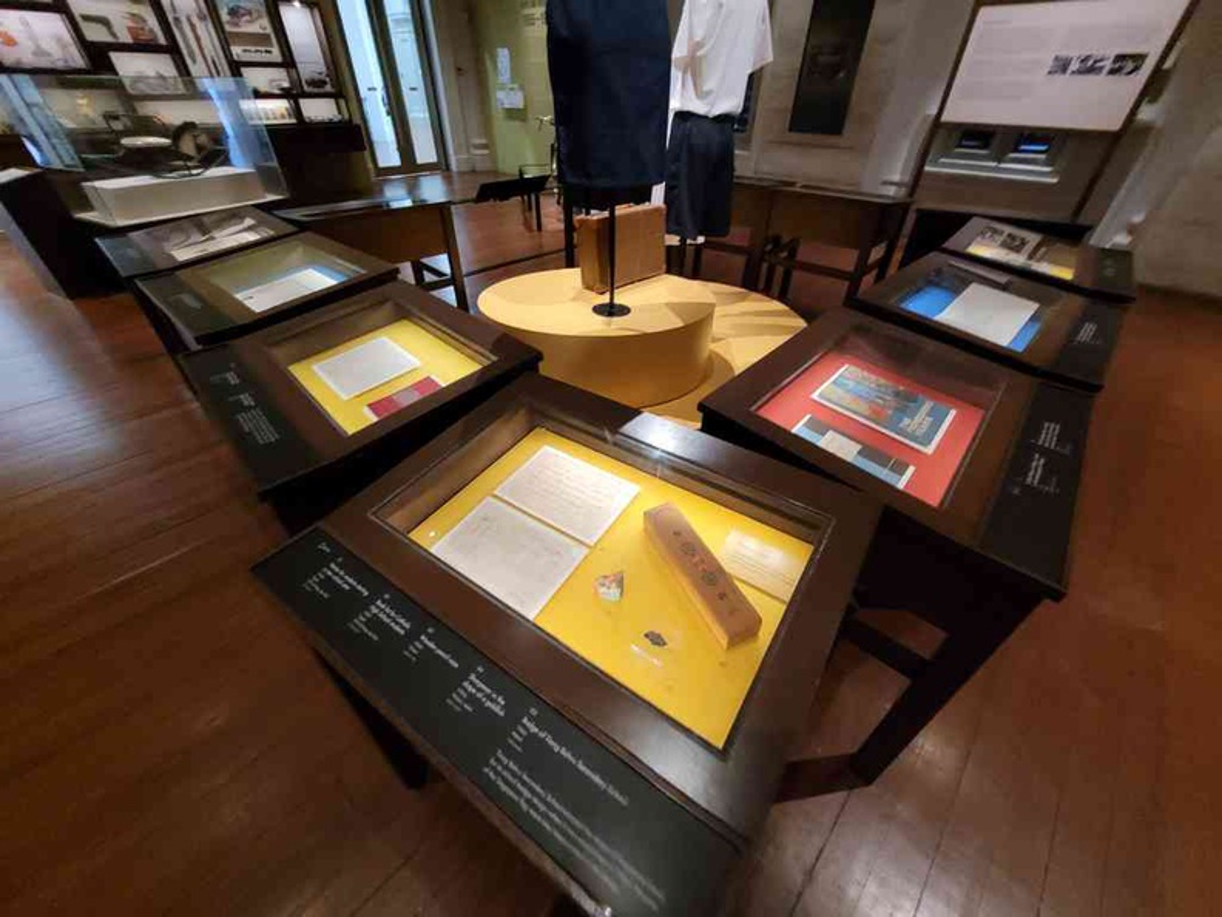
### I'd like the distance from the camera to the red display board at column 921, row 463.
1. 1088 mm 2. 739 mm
1

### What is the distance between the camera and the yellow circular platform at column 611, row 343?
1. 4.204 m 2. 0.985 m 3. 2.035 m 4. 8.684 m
3

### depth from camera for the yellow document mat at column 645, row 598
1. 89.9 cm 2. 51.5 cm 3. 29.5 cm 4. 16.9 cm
1

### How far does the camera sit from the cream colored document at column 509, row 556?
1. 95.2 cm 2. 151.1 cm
1

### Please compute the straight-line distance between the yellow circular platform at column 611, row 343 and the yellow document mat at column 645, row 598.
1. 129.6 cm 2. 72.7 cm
1

